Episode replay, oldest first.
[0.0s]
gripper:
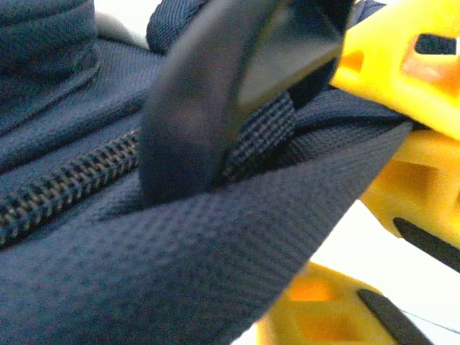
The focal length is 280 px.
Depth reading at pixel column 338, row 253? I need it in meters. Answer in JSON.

{"value_m": 0.252}

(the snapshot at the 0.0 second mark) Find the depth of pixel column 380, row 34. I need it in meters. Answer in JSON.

{"value_m": 0.049}

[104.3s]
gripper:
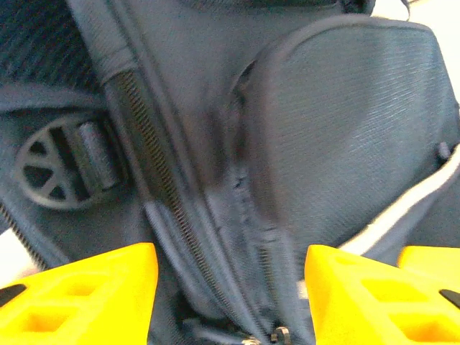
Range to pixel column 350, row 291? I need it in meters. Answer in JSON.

{"value_m": 0.063}

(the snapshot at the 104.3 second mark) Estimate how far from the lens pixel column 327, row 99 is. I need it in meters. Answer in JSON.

{"value_m": 0.134}

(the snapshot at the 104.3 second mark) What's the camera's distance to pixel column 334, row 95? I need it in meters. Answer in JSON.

{"value_m": 0.137}

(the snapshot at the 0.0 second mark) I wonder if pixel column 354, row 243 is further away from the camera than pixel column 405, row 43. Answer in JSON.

{"value": true}

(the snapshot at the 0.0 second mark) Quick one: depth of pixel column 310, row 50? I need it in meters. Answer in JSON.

{"value_m": 0.050}

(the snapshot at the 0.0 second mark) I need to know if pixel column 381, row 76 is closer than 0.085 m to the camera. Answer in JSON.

{"value": true}

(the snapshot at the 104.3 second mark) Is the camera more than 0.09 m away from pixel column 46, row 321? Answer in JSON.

{"value": false}

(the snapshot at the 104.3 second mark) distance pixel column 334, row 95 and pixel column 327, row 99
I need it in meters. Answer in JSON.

{"value_m": 0.006}

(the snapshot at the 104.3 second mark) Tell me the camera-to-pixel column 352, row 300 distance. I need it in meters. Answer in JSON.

{"value_m": 0.061}

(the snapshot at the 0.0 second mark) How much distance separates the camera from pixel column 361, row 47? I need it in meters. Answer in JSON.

{"value_m": 0.053}

